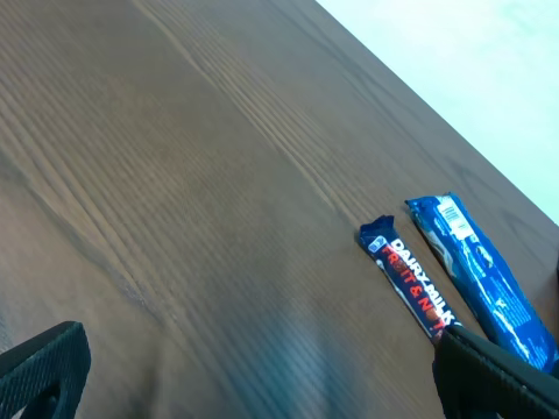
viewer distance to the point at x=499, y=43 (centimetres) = 52.4
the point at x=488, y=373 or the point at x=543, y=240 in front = point at x=488, y=373
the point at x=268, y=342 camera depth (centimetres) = 23.6
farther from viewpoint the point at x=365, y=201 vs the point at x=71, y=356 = point at x=365, y=201
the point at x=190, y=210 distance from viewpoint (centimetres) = 26.4
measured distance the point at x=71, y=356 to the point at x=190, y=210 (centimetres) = 18.2
